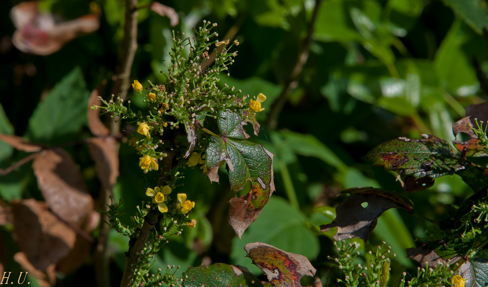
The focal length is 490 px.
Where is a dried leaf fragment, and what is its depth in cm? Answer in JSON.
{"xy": [364, 212], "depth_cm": 22.4}
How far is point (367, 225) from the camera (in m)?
0.221
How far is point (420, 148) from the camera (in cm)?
21.7
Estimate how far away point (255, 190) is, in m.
0.199
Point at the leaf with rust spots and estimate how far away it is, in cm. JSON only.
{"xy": [241, 169], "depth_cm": 19.2}
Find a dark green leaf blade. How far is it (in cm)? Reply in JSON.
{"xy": [418, 156], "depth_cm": 21.4}
